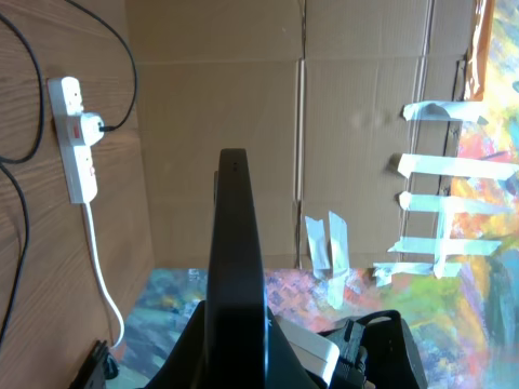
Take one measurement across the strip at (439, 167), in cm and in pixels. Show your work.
True size: about 32.5 cm
Endpoints: (398, 165), (512, 173)
Apparent size = sqrt((512 - 398)^2 + (173 - 165)^2) = 114 px
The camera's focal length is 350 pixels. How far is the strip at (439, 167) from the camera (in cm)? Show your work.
Distance from the camera = focal length * true size / apparent size = 350 * 32.5 / 114 = 99.8 cm
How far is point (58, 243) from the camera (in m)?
0.56
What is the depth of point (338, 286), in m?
1.10
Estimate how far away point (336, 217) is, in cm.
102.7
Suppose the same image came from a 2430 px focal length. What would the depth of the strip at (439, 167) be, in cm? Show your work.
Distance from the camera = focal length * true size / apparent size = 2430 * 32.5 / 114 = 692.8 cm
